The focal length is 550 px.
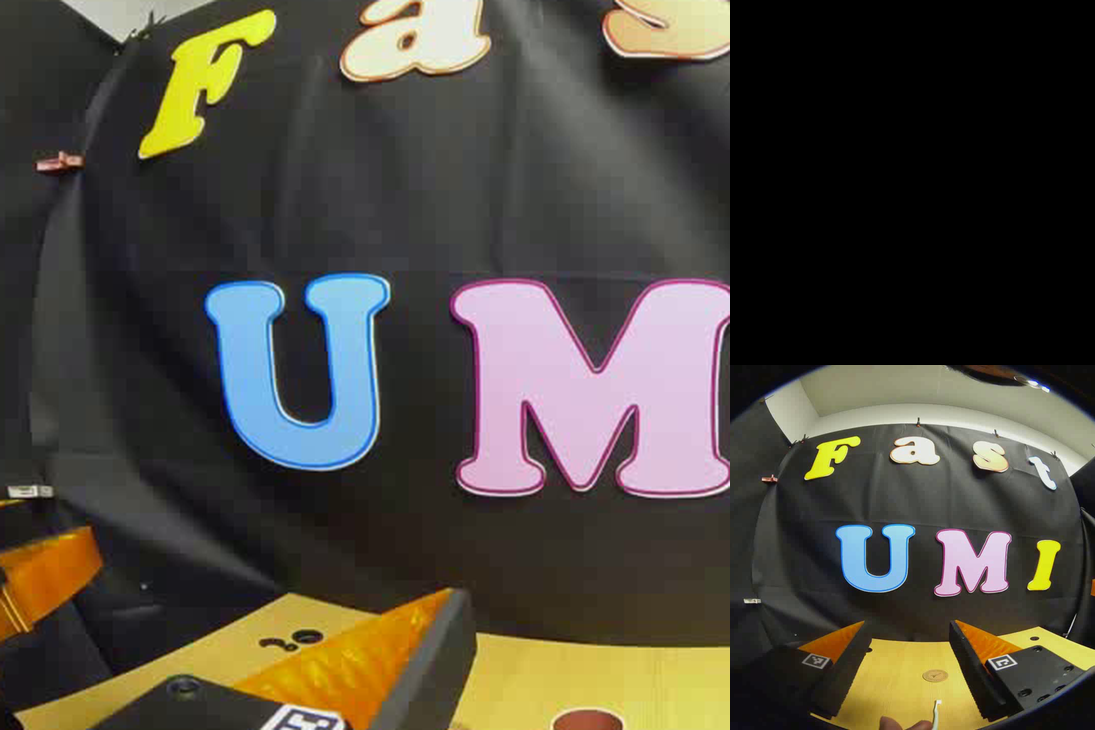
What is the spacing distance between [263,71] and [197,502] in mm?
838

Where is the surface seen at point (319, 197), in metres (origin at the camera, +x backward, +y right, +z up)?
(-0.767, -0.081, 0.270)

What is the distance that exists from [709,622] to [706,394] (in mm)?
392

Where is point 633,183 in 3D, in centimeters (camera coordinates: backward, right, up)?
(-55.3, 30.4, 25.4)

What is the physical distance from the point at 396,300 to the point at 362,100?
0.351 m

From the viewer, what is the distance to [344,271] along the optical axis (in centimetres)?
75.5

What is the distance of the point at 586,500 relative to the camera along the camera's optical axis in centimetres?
62.3

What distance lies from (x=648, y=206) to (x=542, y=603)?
642 mm

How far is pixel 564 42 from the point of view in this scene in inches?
22.78

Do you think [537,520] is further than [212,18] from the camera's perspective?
No

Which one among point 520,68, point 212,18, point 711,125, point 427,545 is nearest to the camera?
point 711,125

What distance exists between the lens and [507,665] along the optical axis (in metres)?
0.675

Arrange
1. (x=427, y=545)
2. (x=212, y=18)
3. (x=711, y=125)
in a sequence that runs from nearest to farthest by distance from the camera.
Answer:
(x=711, y=125) → (x=427, y=545) → (x=212, y=18)

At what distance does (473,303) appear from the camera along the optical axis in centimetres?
66.5

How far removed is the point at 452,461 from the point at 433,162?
0.455 meters

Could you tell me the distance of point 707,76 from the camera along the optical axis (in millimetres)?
487

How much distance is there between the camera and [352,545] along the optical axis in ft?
2.720

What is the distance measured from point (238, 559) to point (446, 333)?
66.4 centimetres

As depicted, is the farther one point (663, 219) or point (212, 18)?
point (212, 18)

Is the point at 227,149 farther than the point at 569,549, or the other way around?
the point at 227,149

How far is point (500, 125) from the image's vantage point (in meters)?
0.628

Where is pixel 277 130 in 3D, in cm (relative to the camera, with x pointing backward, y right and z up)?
(-79.5, -17.4, 40.8)

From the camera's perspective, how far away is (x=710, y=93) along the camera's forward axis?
0.488 meters
